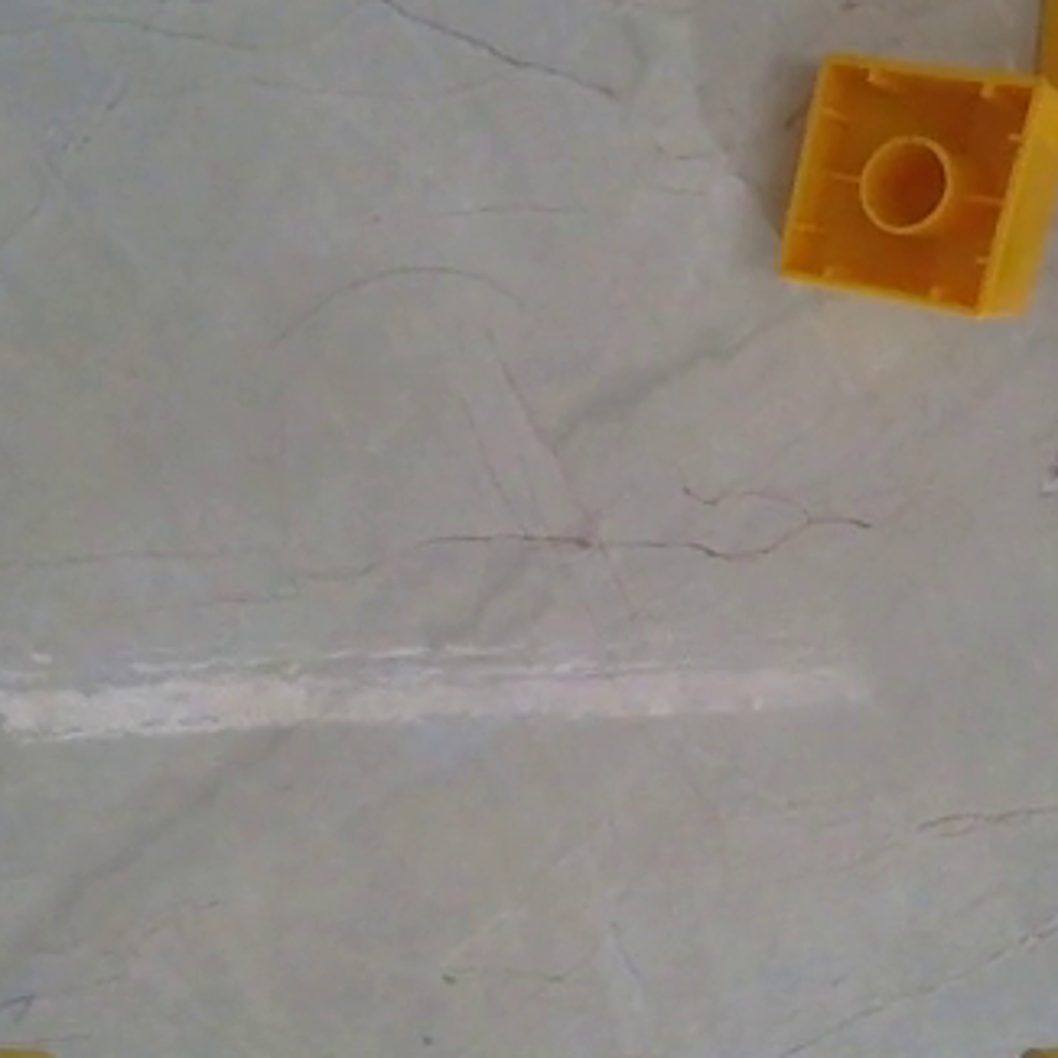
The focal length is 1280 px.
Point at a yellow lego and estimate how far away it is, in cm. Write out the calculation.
Position in the image: (932, 170)
Endpoints: (906, 298), (953, 68)
Size in pixels = √((953 - 906)² + (298 - 68)²) = 235 px
Actual size ≈ 3.1 cm
Distance from the camera = focal length · actual size / size in pixels = 1280 · 3.1 / 235 = 16.9 cm
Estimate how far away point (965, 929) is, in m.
0.263
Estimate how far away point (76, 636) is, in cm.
19.1
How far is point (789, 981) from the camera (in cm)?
25.6
